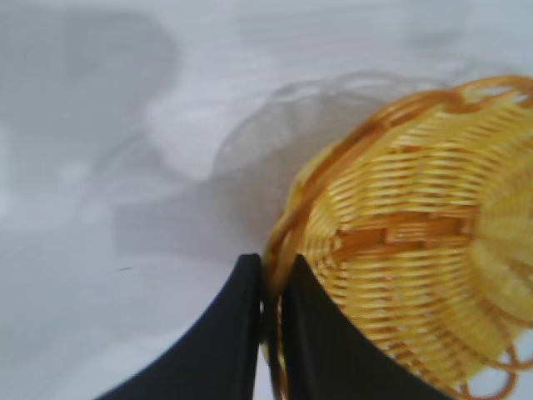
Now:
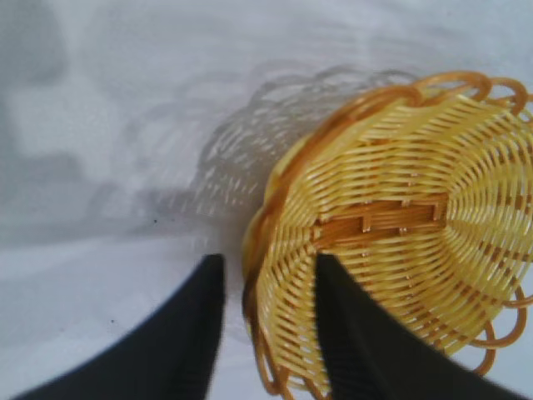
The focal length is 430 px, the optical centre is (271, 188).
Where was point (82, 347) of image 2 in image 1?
out of view
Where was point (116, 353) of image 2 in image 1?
on the gripper
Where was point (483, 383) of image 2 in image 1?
on the gripper
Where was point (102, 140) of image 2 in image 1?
hidden
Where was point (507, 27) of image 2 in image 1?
out of view
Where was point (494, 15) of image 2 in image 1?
out of view
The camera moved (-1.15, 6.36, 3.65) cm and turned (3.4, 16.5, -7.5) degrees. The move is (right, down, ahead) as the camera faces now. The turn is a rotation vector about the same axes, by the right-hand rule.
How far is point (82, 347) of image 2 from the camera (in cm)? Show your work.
Match in image 1: out of view, so can't triangulate
Depth by eye ≈ 15.0 cm
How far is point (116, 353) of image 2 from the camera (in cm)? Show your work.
Match in image 1: it moves with the camera, so can't triangulate
Depth by eye ≈ 7.4 cm
